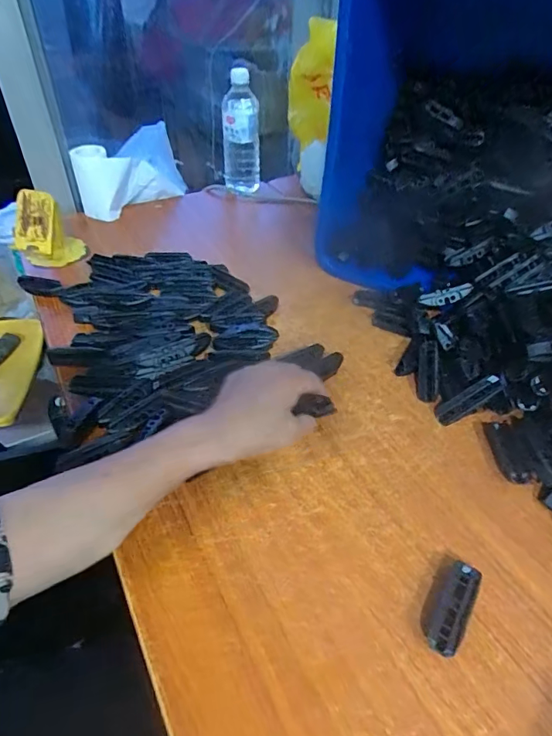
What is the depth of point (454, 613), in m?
0.327
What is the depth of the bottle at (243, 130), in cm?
86.9
